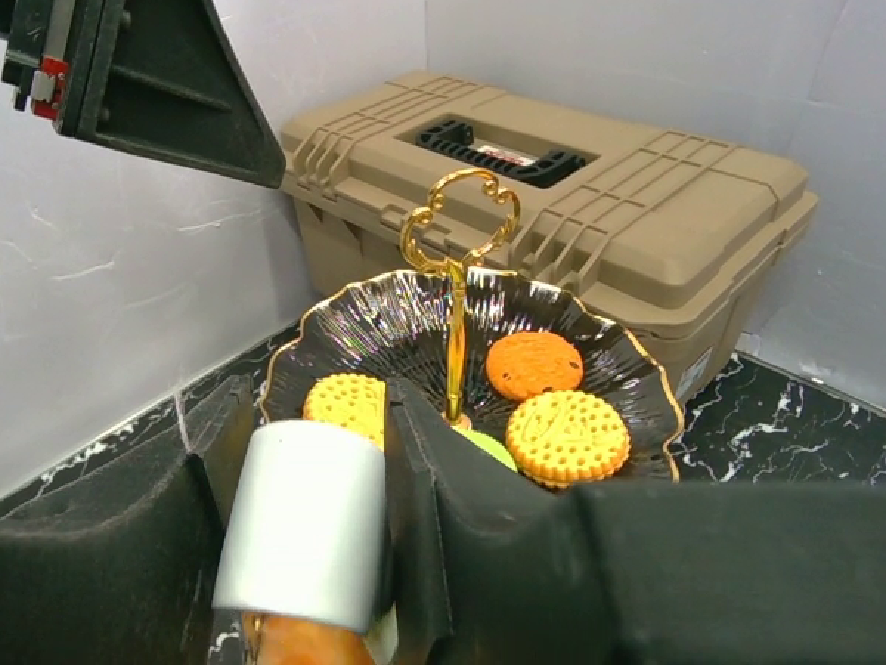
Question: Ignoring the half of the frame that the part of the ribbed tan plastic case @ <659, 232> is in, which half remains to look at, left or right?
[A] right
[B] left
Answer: B

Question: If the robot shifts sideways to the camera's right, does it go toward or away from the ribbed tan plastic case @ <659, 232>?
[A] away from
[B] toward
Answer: B

